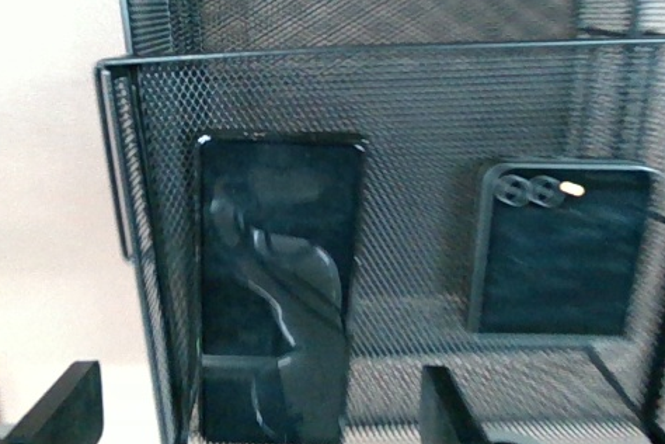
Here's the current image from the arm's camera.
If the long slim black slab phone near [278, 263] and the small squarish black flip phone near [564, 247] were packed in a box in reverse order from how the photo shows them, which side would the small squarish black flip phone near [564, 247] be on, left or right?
Left.

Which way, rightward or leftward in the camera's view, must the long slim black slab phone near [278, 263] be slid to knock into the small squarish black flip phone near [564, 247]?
Rightward.

